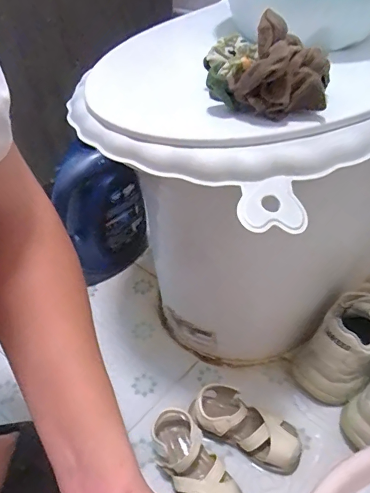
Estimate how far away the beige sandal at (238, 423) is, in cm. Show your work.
Edges: (197, 395), (299, 462)
True span ≈ 16.9 cm
Span in pixels = √((299 − 197)² + (462 − 395)²) = 122 px
Focal length ≈ 430 px
Depth = focal length × true span ÷ span in pixels = 430 × 16.9 ÷ 122 = 59.6 cm
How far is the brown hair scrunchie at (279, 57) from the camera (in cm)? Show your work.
Edges: (282, 17), (239, 102)
True span ≈ 8.2 cm
Span in pixels = √((282 − 239)² + (102 − 17)²) = 95 px
Depth = focal length × true span ÷ span in pixels = 430 × 8.2 ÷ 95 = 37.1 cm
